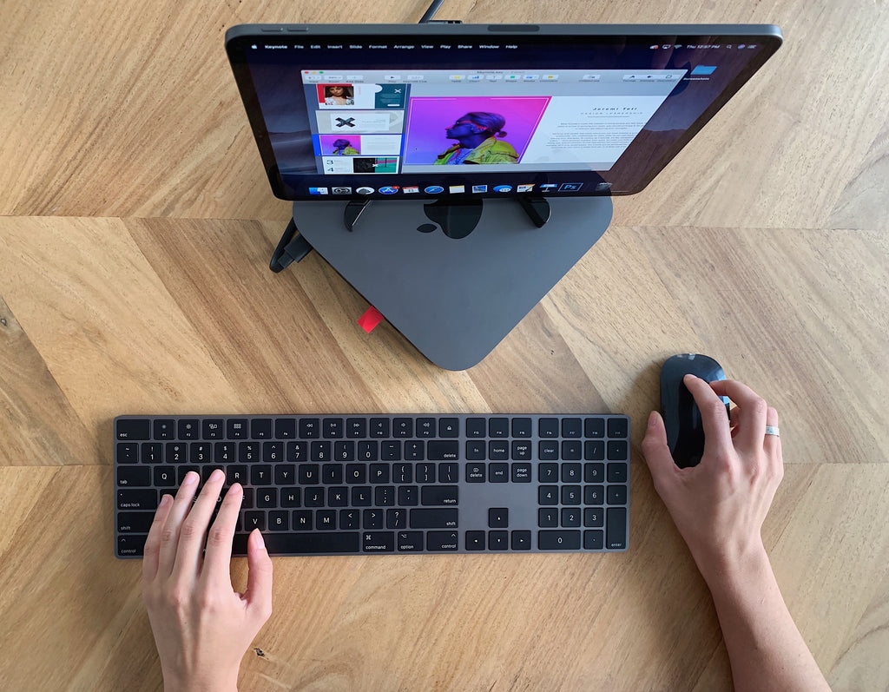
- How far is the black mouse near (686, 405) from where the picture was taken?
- 67.0 centimetres
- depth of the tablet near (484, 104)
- 50.1 centimetres
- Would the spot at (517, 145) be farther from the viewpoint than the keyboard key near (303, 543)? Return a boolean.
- false
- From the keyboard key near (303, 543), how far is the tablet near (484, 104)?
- 35.9 centimetres
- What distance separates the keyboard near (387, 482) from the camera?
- 65.0 centimetres
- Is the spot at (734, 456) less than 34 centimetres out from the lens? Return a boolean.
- false
